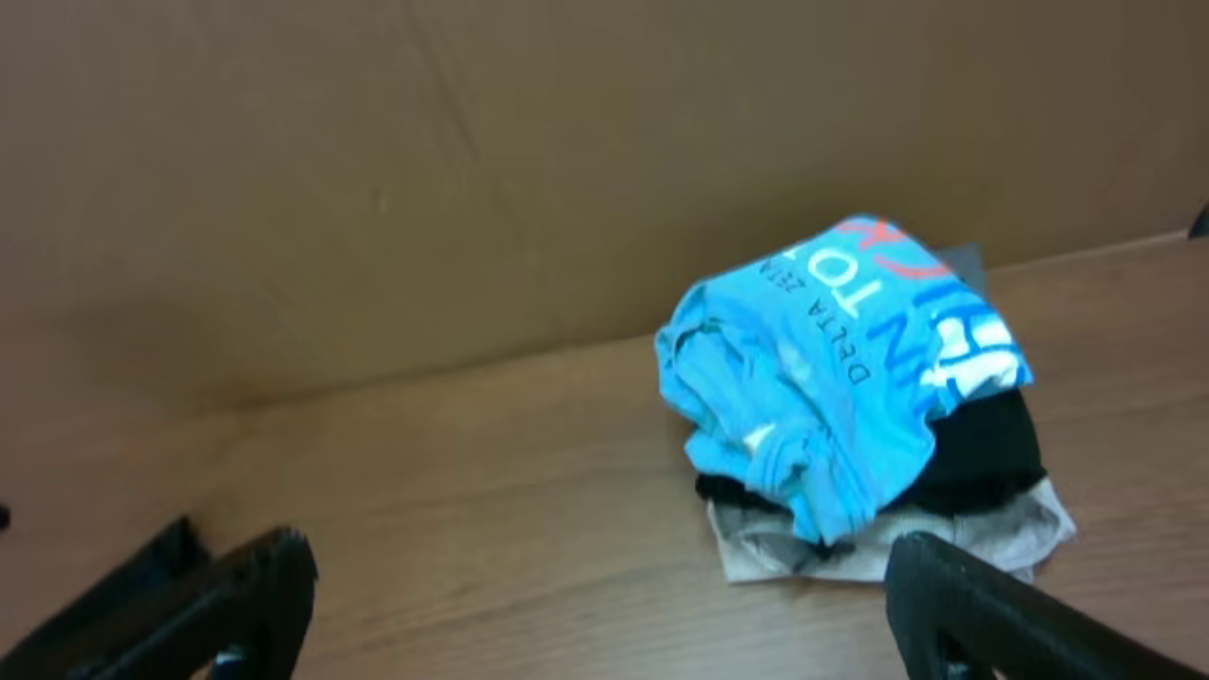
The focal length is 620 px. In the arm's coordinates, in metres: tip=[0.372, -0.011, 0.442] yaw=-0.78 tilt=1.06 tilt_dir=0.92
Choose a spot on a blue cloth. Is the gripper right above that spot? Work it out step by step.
Blue cloth: at (828, 346)
Spot straight below the gripper: below the picture
Gap right in the picture ≈ 0.100 m
Gap up in the picture ≈ 0.231 m
Picture right, in the arm's axes = (cos(yaw), sin(yaw)) = (cos(-0.78), sin(-0.78)) = (0.711, -0.703)
Picture up, in the arm's axes = (-sin(yaw), cos(yaw)) = (0.703, 0.711)
Move = gap right × picture right + gap up × picture up = 0.100 × (0.711, -0.703) + 0.231 × (0.703, 0.711) = (0.233, 0.094) m
Target = tip + move = (0.372, -0.011) + (0.233, 0.094) = (0.605, 0.083) m
Length of the move = √(0.233² + 0.094²) = 0.251 m
Lined up (within 0.02 m)? 0.251 ≥ 0.02, so no
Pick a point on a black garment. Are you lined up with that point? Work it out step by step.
Black garment: at (985, 469)
Spot straight below the gripper: below the picture
Gap right in the picture ≈ 0.180 m
Gap up in the picture ≈ 0.136 m
Picture right, in the arm's axes = (cos(yaw), sin(yaw)) = (cos(-0.78), sin(-0.78)) = (0.711, -0.703)
Picture up, in the arm's axes = (-sin(yaw), cos(yaw)) = (0.703, 0.711)
Move = gap right × picture right + gap up × picture up = 0.180 × (0.711, -0.703) + 0.136 × (0.703, 0.711) = (0.224, -0.030) m
Target = tip + move = (0.372, -0.011) + (0.224, -0.030) = (0.596, -0.041) m
Length of the move = √(0.224² + (-0.030)²) = 0.226 m
Lined up (within 0.02 m)? 0.226 ≥ 0.02, so no
